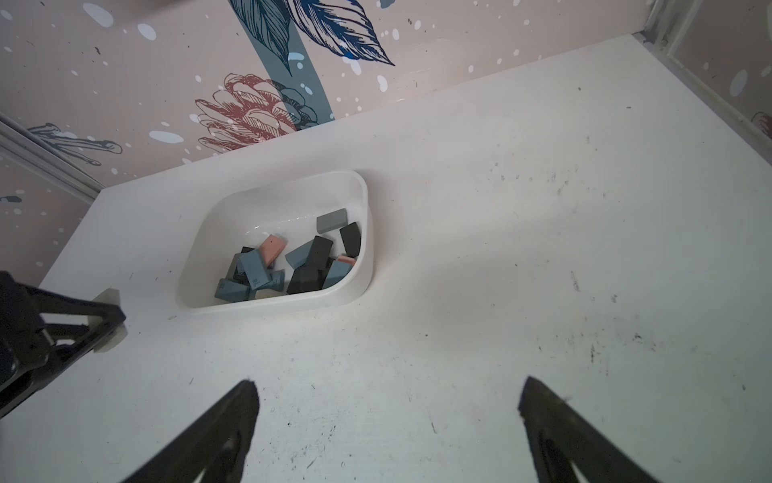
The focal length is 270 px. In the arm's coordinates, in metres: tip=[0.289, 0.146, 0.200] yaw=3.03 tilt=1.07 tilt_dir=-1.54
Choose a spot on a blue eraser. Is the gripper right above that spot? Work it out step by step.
Blue eraser: at (296, 257)
Going straight down, the gripper lands at: (440, 418)
Error right in the picture ≈ -0.171 m
Error up in the picture ≈ 0.169 m
Picture right, in the arm's axes = (cos(yaw), sin(yaw)) = (cos(3.03), sin(3.03)) = (-0.994, 0.111)
Picture up, in the arm's axes = (-sin(yaw), cos(yaw)) = (-0.111, -0.994)
Move = error right × picture right + error up × picture up = -0.171 × (-0.994, 0.111) + 0.169 × (-0.111, -0.994) = (0.151, -0.187) m
Goal = tip + move = (0.289, 0.146) + (0.151, -0.187) = (0.440, -0.041) m
Length of the move = √(0.151² + (-0.187)²) = 0.240 m
Lined up (within 0.02 m)? 0.240 ≥ 0.02, so no
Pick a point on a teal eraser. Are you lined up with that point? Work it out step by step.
Teal eraser: at (231, 292)
Going straight down, the gripper lands at: (440, 418)
Error right in the picture ≈ -0.262 m
Error up in the picture ≈ 0.133 m
Picture right, in the arm's axes = (cos(yaw), sin(yaw)) = (cos(3.03), sin(3.03)) = (-0.994, 0.111)
Picture up, in the arm's axes = (-sin(yaw), cos(yaw)) = (-0.111, -0.994)
Move = error right × picture right + error up × picture up = -0.262 × (-0.994, 0.111) + 0.133 × (-0.111, -0.994) = (0.246, -0.161) m
Goal = tip + move = (0.289, 0.146) + (0.246, -0.161) = (0.535, -0.015) m
Length of the move = √(0.246² + (-0.161)²) = 0.294 m
Lined up (within 0.02 m)? 0.294 ≥ 0.02, so no
